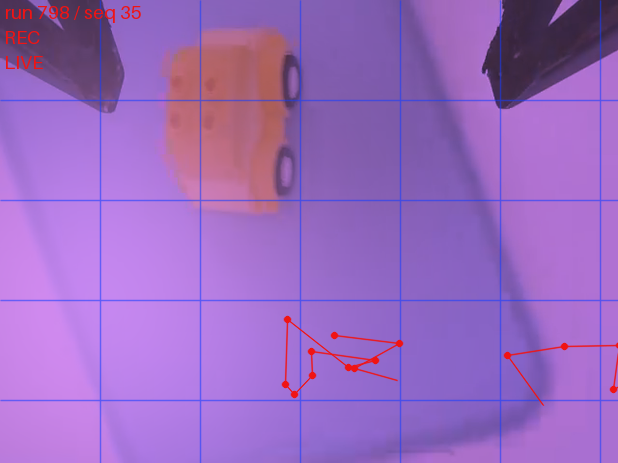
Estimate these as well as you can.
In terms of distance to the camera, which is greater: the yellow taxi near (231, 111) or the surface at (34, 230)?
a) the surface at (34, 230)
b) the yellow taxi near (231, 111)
a
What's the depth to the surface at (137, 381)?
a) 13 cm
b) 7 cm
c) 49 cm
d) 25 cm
d
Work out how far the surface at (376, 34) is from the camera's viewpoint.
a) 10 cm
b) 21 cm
b
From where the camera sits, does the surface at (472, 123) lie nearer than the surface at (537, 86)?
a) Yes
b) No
b
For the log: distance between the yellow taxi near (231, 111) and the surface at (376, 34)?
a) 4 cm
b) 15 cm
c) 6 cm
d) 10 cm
d
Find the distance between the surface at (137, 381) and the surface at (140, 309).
5 cm.
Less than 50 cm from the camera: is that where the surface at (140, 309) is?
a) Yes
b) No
a
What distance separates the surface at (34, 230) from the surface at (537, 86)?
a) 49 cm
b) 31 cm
b
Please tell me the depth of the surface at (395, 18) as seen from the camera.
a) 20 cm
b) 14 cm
a
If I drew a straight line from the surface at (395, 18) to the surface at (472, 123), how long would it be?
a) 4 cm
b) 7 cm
b
